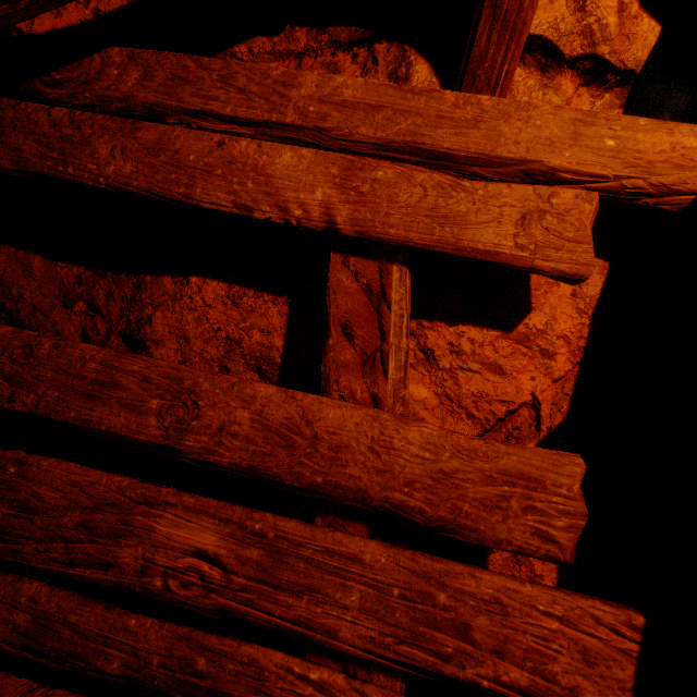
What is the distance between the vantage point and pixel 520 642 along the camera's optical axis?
0.77 meters

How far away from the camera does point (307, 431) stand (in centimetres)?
87

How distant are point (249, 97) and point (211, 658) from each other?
59.4 inches

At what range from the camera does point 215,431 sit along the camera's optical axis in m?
0.88

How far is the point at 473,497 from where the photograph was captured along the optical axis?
0.82m

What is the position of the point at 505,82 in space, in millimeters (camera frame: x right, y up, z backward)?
(501, 848, -1109)

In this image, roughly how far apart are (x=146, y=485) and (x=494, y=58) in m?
1.59

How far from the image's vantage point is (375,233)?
38.6 inches

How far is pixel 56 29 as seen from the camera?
135 cm

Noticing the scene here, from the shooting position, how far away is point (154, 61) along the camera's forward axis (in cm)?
112

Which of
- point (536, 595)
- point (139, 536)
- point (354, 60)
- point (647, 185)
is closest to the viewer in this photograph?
point (536, 595)

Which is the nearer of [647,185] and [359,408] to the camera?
[359,408]

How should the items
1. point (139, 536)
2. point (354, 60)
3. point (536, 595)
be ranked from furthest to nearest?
point (354, 60)
point (139, 536)
point (536, 595)

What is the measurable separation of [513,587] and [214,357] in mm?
1114

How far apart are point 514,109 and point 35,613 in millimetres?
1832

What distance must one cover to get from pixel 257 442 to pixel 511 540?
0.64 meters

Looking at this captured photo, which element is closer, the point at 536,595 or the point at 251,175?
the point at 536,595

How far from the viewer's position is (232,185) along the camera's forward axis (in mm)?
1016

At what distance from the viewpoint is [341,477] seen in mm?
843

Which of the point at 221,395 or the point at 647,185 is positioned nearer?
the point at 221,395

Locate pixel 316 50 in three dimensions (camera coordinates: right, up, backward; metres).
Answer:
(-0.13, 1.22, -1.43)

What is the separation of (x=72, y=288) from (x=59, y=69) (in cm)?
74

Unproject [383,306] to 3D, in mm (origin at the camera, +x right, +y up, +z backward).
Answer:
(103, 122, -1014)
